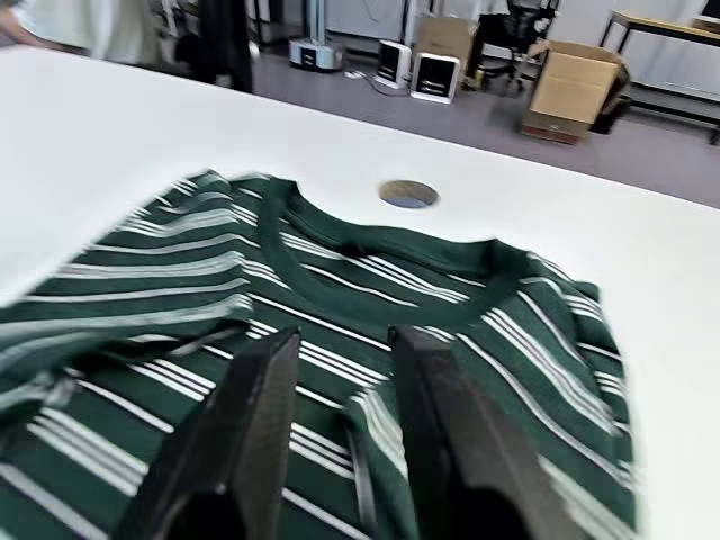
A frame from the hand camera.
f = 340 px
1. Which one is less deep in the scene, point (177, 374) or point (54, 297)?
point (177, 374)
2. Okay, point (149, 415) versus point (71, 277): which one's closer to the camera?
point (149, 415)
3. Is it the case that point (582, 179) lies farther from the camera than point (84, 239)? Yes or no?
yes
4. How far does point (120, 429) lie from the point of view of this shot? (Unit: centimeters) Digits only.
15.3
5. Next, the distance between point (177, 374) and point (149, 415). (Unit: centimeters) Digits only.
2.1
